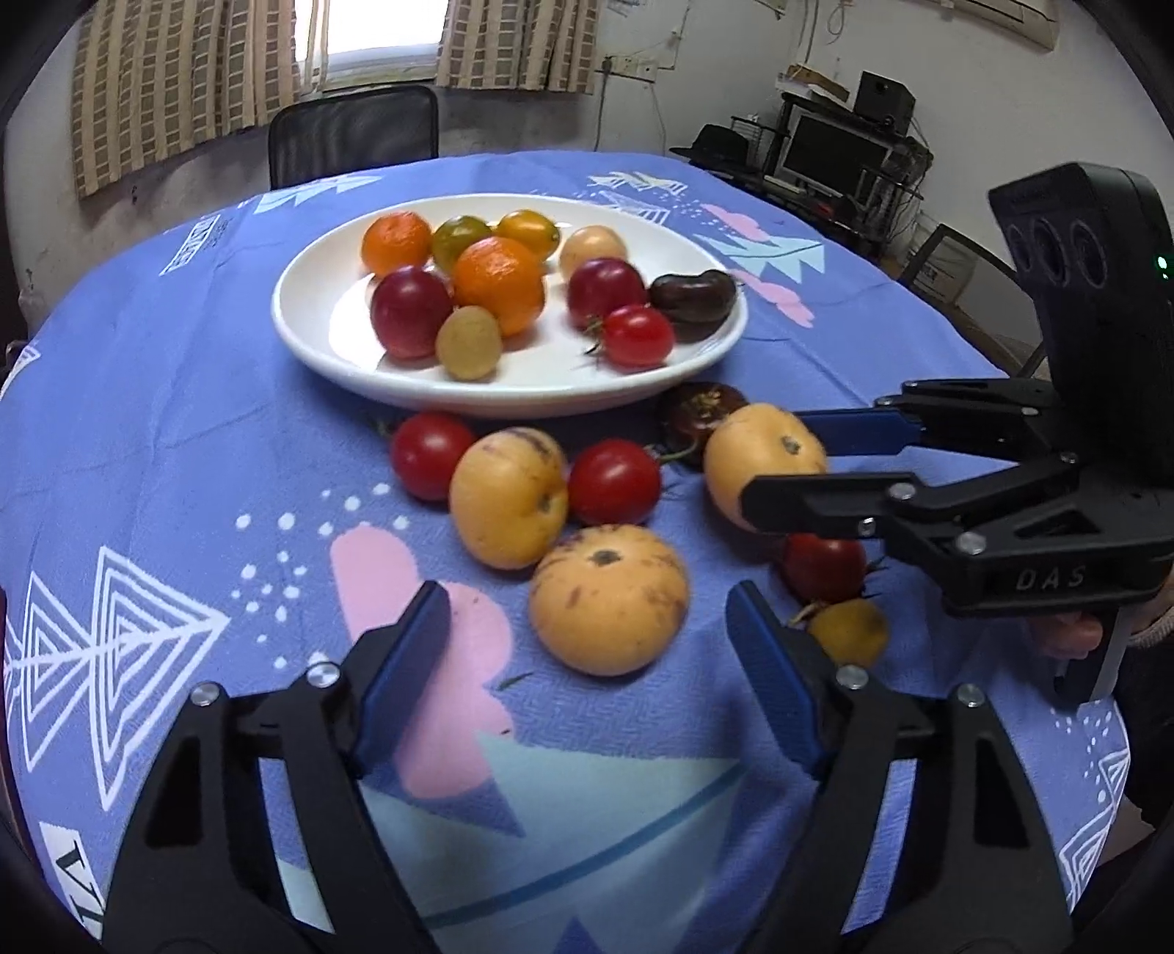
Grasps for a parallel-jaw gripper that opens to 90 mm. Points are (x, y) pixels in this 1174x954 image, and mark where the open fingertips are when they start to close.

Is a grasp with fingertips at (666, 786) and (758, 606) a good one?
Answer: No

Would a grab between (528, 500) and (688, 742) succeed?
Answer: No

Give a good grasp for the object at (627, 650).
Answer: [[500, 572], [705, 652]]

